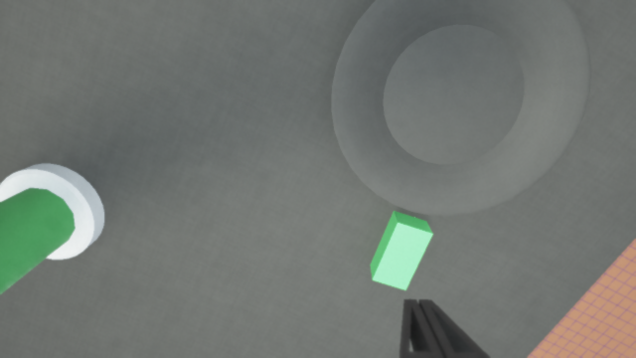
distance the block near x=400, y=250 to pixel x=565, y=69 (centimetres):
19
distance pixel x=231, y=250 to pixel x=53, y=288 (centimetres):
20
distance pixel x=62, y=166 to pixel x=67, y=116 (centimetres):
5
distance pixel x=520, y=218 to pixel x=194, y=205 (centimetres):
30
depth of the block near x=400, y=250 (centimetres):
34
